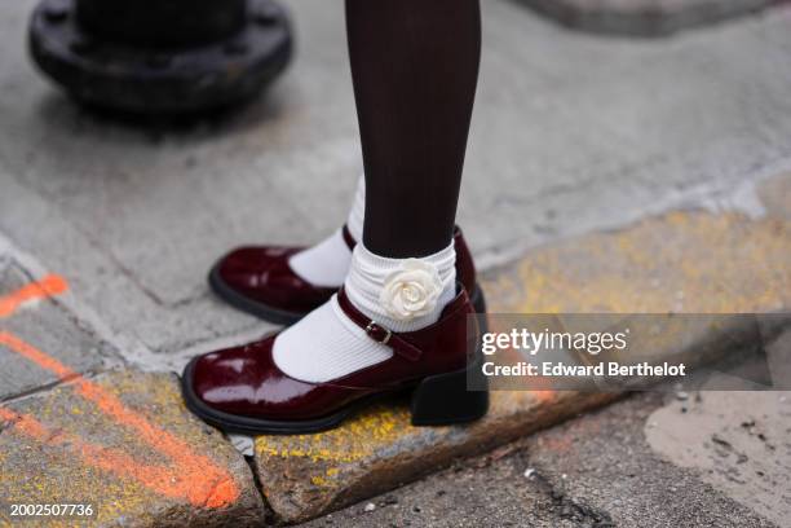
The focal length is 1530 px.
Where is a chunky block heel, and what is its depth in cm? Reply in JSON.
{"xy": [450, 399], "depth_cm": 133.8}
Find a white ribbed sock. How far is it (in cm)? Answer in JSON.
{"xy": [378, 302], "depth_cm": 127.8}
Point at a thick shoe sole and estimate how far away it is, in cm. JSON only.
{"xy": [424, 408], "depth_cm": 133.7}
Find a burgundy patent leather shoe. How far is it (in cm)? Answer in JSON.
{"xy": [335, 400], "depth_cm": 131.5}
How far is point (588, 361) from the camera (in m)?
1.449
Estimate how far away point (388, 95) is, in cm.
120.0
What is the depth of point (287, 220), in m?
1.628
